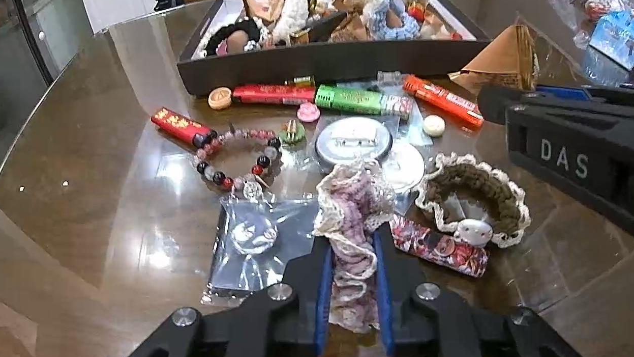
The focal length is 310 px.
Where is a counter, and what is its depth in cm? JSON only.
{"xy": [108, 217], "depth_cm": 18.8}
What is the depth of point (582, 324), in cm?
14.1
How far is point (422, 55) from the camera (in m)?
0.288
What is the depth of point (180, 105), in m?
0.278
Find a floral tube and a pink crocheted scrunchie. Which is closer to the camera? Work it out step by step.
Floral tube: pixel (438, 247), depth ~ 17.2 cm
Pink crocheted scrunchie: pixel (354, 217), depth ~ 11.1 cm
Comparison: 11.1 < 17.2
Closer to the camera: pink crocheted scrunchie
